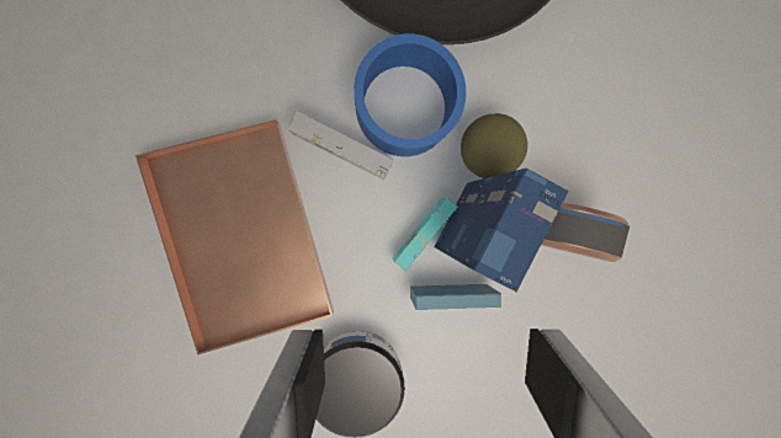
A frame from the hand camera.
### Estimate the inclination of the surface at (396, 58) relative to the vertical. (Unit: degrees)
0

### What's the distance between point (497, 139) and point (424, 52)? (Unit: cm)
9.5

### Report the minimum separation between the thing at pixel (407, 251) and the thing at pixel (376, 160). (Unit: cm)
5.2

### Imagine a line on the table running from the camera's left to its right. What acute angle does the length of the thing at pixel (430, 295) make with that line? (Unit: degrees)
1

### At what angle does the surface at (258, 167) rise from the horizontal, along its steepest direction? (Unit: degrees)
0

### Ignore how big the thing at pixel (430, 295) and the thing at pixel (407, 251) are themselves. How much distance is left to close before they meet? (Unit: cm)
2.0

